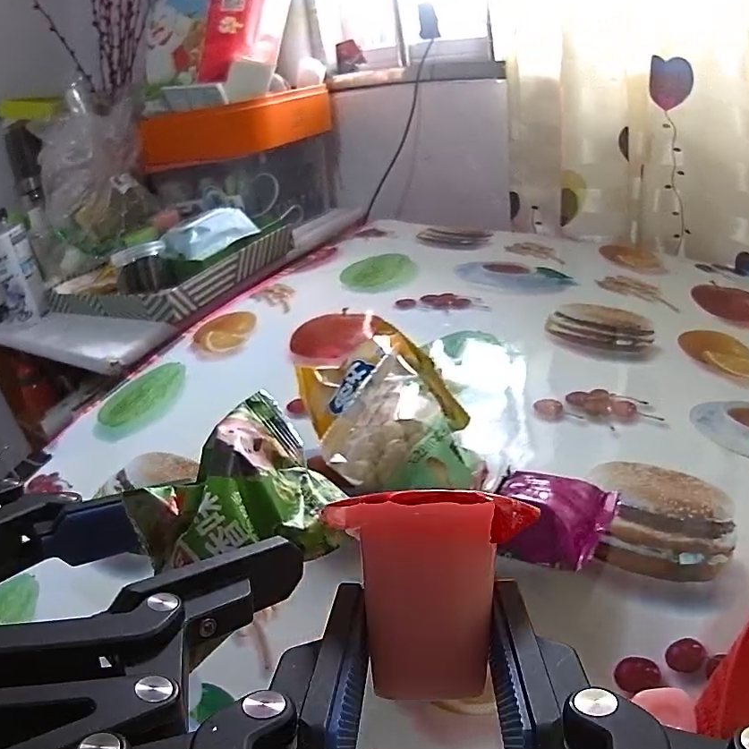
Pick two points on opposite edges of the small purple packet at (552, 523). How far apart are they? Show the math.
Physical size ≈ 4.4 cm
Opposite edges: (545, 566), (560, 476)
Size in pixels = sqrt((560 - 545)^2 + (566 - 476)^2) = 91 px
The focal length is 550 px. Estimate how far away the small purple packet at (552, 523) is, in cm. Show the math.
Distance = focal length * physical size / size in pixels = 550 * 4.4 / 91 = 26.6 cm
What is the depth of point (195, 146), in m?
0.641
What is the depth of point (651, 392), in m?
0.363
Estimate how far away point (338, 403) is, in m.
0.307
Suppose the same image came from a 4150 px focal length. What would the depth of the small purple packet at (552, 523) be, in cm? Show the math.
Distance = focal length * physical size / size in pixels = 4150 * 4.4 / 91 = 200.7 cm
